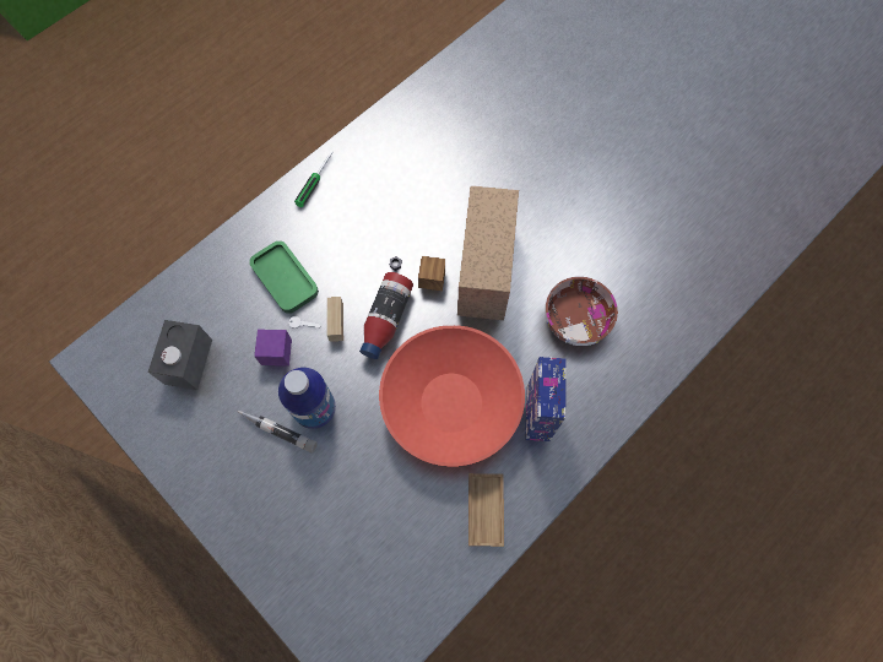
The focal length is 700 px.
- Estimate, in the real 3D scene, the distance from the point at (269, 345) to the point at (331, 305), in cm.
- about 11.1 cm
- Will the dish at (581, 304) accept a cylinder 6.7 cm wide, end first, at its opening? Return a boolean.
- true
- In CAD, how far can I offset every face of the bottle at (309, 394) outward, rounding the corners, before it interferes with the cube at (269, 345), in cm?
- about 4.4 cm
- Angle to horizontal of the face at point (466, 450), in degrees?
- about 44°
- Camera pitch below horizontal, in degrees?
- about 69°
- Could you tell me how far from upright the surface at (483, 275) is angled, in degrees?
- about 90°
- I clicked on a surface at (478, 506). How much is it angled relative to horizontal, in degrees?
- about 0°
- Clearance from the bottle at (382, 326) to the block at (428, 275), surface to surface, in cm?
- about 0.8 cm
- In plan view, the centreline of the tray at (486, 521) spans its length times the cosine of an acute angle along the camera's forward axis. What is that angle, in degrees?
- about 2°
